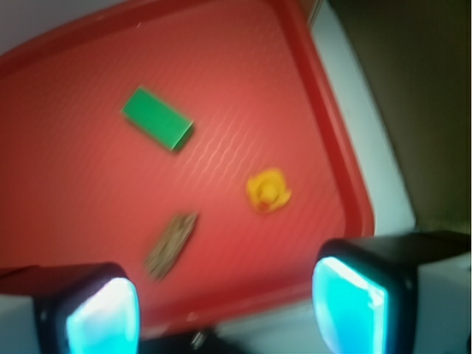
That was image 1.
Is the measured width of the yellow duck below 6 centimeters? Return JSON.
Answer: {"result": true}
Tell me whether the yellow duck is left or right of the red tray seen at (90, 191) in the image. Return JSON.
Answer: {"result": "right"}
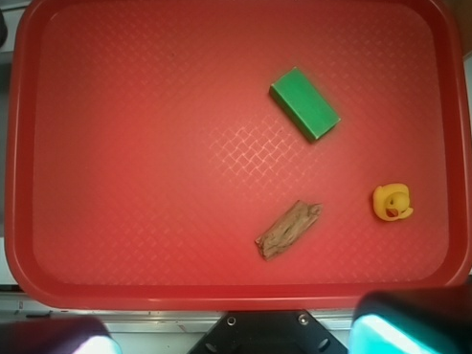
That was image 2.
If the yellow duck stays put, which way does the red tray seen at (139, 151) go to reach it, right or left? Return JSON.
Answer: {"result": "right"}
